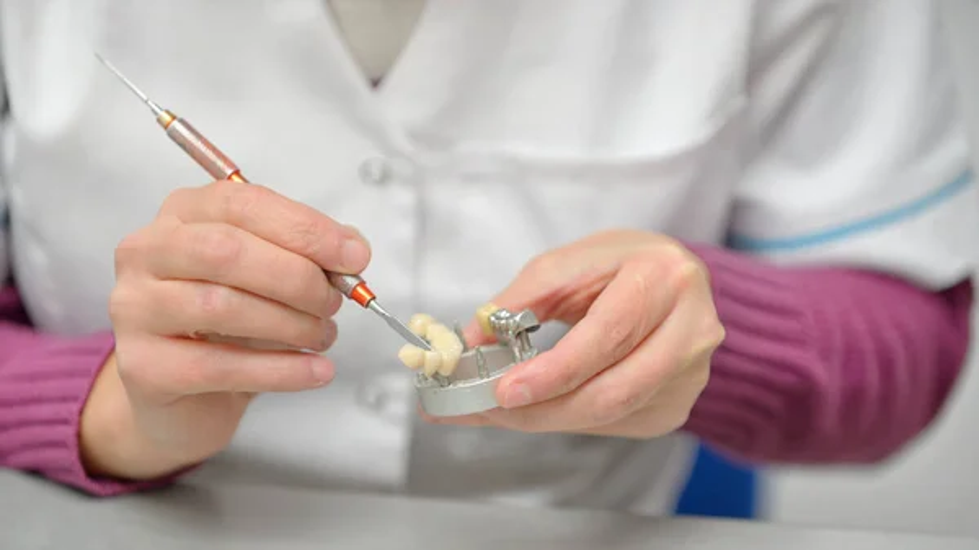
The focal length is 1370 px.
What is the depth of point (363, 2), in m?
0.594
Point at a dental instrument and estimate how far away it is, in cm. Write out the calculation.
Location: (232, 173)
Opposite edges: (95, 56), (431, 350)
Size in the image = √((431 − 95)² + (350 − 56)²) = 446 px
True size ≈ 17.0 cm
Distance from the camera = focal length × true size / size in the image = 1370 × 17.0 / 446 = 52.2 cm
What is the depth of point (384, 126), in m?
0.599
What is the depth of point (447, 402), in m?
0.504
